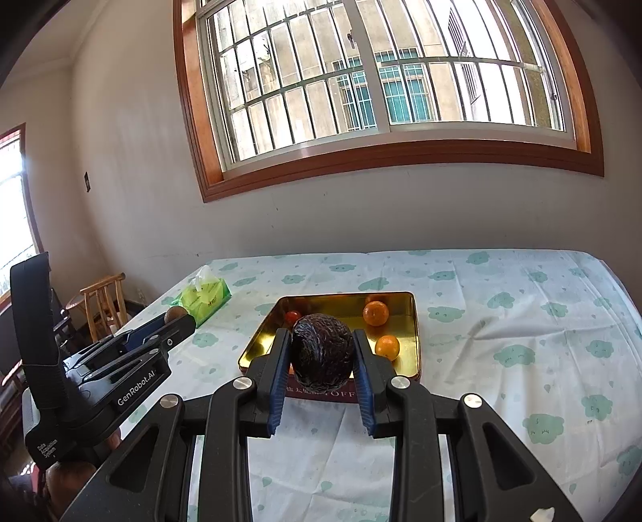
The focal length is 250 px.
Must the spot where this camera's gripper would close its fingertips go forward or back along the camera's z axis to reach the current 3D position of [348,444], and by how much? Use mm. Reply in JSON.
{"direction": "forward", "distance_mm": 95}

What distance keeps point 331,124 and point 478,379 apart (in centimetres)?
94.8

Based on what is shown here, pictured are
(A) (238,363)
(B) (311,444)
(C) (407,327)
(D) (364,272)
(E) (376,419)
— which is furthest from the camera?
(D) (364,272)

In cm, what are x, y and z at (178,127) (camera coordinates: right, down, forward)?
(-64.7, -66.7, 84.9)

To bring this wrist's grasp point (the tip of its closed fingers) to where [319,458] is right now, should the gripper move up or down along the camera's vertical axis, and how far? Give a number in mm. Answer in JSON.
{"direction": "down", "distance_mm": 165}

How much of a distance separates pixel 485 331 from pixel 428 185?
46.2cm

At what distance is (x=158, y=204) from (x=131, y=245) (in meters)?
0.67

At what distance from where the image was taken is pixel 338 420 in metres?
0.26

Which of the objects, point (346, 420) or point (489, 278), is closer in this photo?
point (346, 420)

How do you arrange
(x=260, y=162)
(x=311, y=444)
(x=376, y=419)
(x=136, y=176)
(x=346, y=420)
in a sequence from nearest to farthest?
(x=376, y=419), (x=311, y=444), (x=346, y=420), (x=260, y=162), (x=136, y=176)

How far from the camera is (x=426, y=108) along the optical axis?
2.233 ft

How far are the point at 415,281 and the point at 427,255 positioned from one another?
0.425ft

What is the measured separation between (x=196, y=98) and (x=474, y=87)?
43.65 inches

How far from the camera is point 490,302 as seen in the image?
0.37 metres

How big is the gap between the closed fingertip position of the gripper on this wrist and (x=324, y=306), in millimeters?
307

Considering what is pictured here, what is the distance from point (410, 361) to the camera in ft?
1.02

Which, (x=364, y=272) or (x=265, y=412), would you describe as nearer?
(x=265, y=412)

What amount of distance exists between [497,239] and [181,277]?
1.56 metres

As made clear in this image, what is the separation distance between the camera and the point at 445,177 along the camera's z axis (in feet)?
1.94

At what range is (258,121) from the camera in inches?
37.12

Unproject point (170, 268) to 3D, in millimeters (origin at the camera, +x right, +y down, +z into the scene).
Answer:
(-929, -31, 1343)

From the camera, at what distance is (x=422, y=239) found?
2.307 ft

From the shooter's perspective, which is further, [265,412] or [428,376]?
[428,376]

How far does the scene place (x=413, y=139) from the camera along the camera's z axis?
620mm

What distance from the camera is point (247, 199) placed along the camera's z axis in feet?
2.91

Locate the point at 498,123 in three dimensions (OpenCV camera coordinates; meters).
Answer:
(0.562, -0.471, 0.517)

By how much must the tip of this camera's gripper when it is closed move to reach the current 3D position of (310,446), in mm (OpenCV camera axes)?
(-12, 159, 101)
